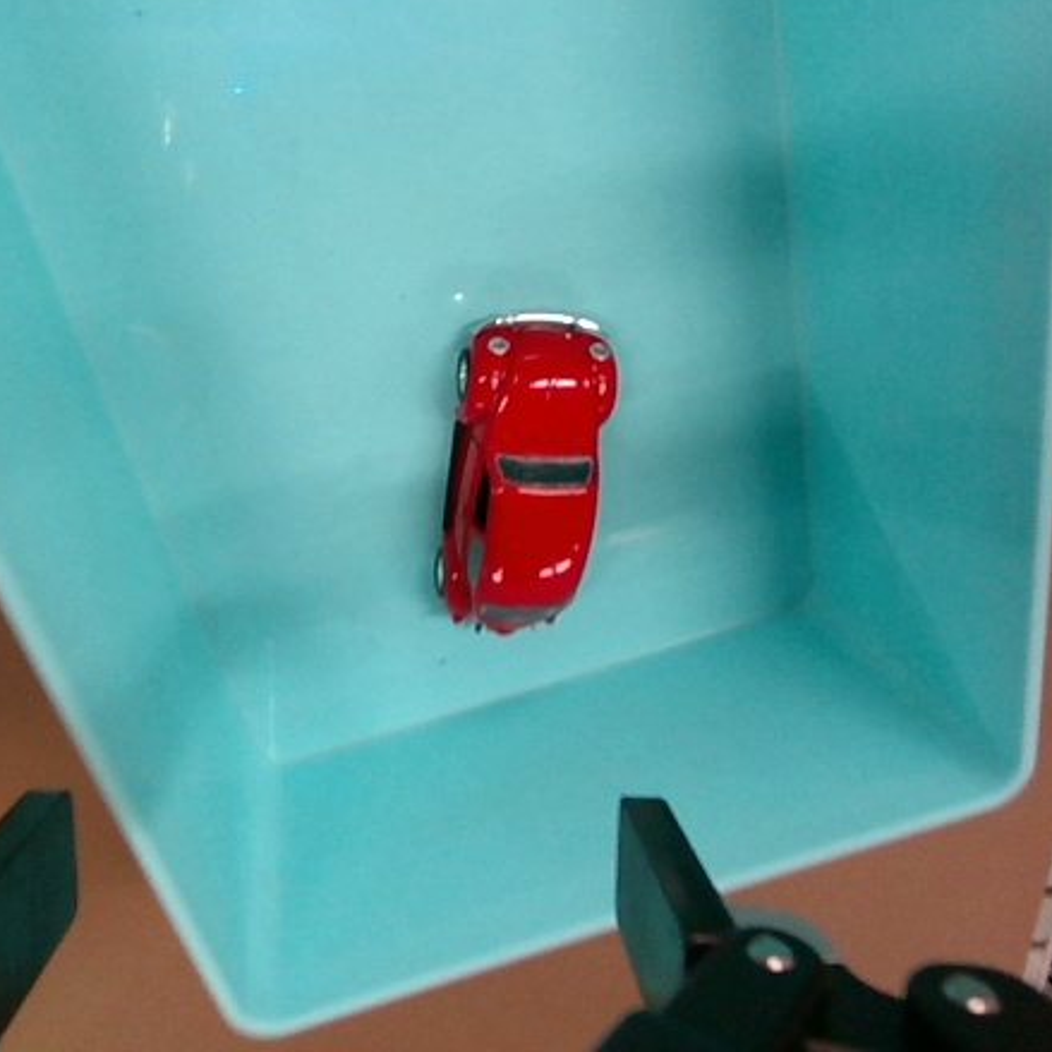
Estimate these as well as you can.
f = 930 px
Next: overall length of the red beetle toy. A rough figure will do. Don't use digits.

ten centimetres

What would you say the width of the red beetle toy is? A rough figure will do. Don't use digits.

five centimetres

Any idea how far the blue box at (890, 382) is from the red beetle toy at (530, 468)? A rough figure will do. Don't use digits.

eleven centimetres

how far away is the blue box from the camera in this shot
A rough figure will do. Don't use digits.

twenty-seven centimetres

